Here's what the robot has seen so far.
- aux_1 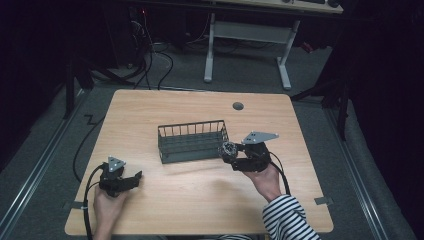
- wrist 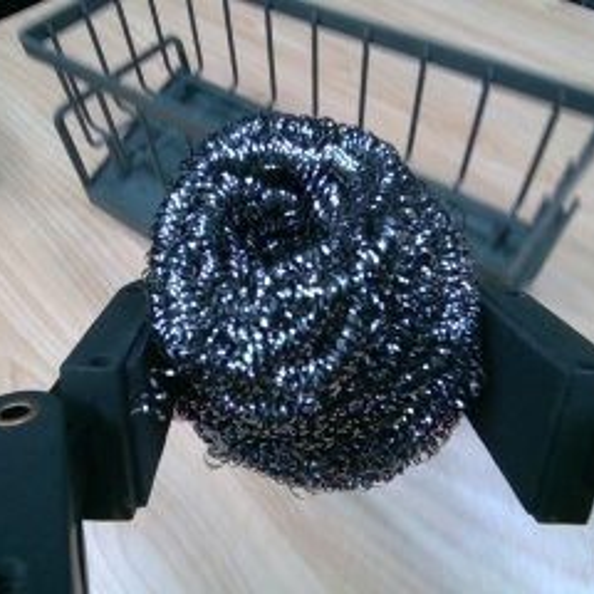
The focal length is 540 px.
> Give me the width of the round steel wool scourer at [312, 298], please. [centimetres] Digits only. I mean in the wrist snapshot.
5.1
